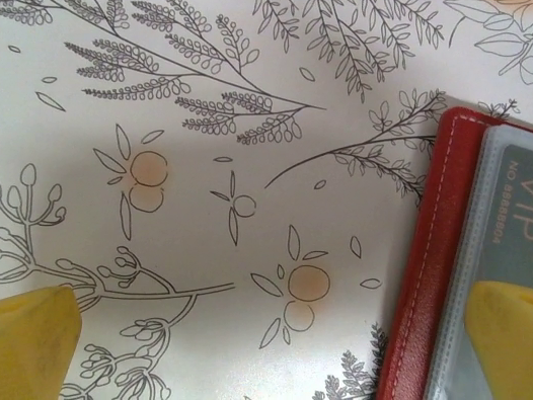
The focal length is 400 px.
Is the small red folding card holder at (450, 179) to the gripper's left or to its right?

Right

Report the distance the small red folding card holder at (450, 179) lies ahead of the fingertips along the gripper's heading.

About 36 millimetres

